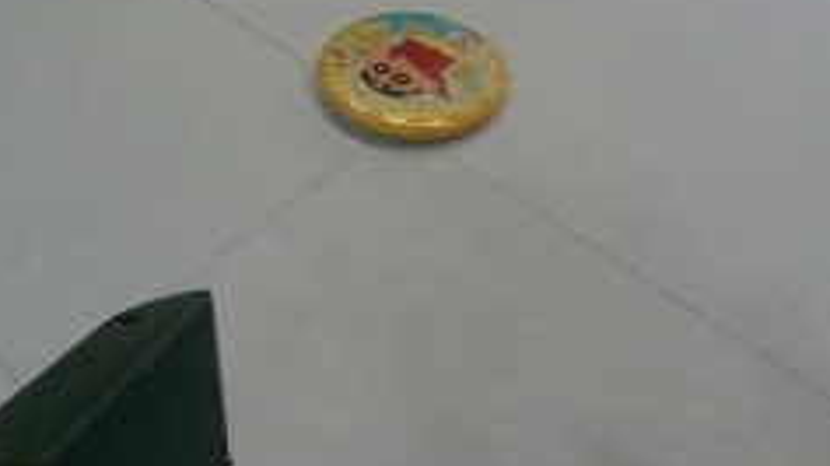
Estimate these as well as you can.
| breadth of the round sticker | 4.3 cm |
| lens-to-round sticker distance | 17.3 cm |
